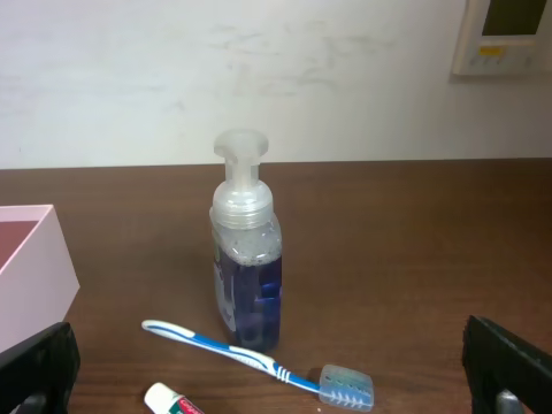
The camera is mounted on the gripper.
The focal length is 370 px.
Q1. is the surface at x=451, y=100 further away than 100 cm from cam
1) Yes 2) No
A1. 2)

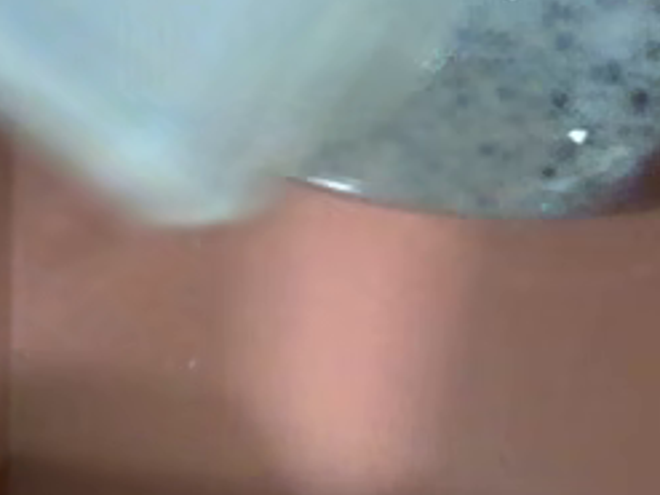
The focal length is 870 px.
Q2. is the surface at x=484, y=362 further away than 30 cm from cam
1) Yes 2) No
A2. 2)

